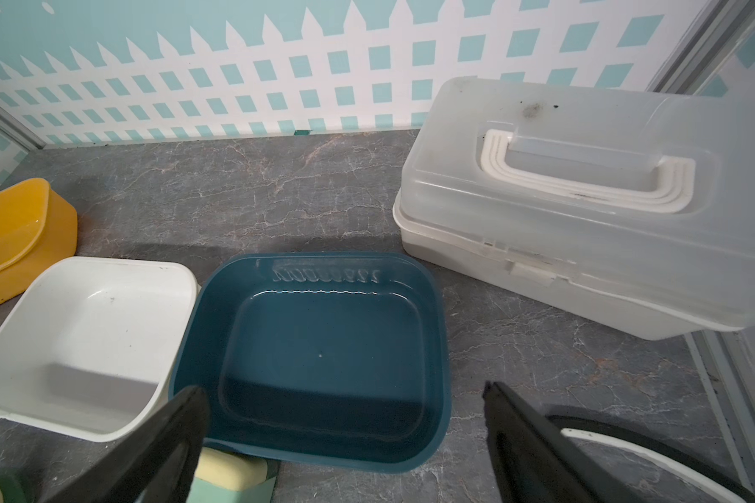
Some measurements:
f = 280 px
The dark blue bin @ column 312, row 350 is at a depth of 12.2 inches.
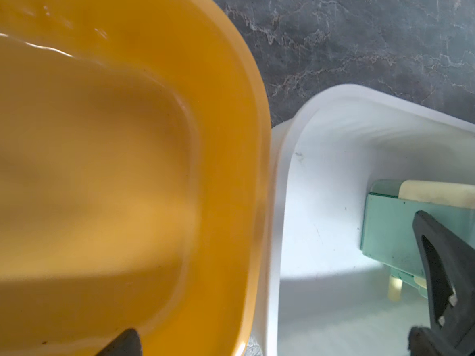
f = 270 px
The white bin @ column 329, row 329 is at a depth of 8.2 inches.
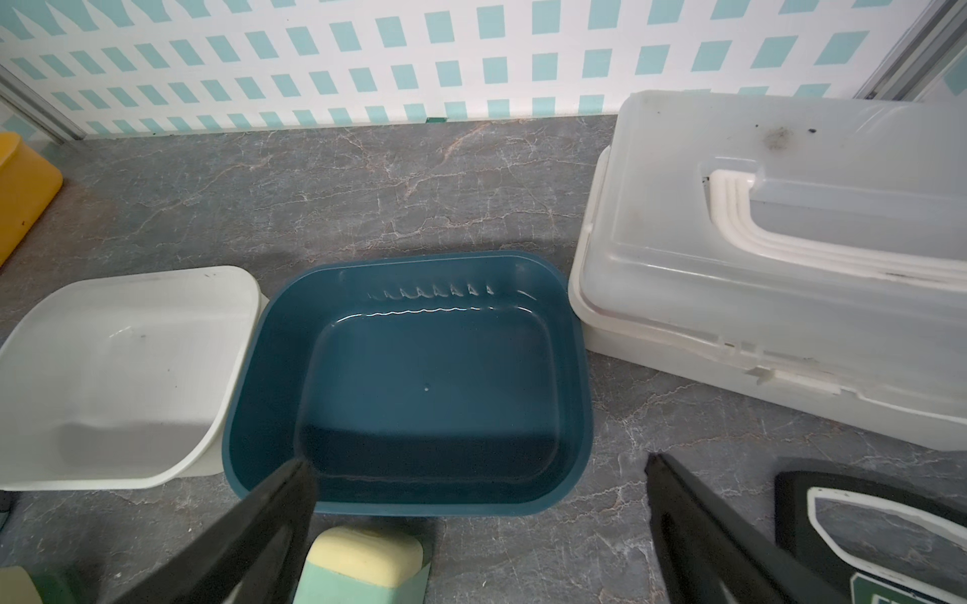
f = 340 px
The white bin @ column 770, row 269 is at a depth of 6.4 inches.
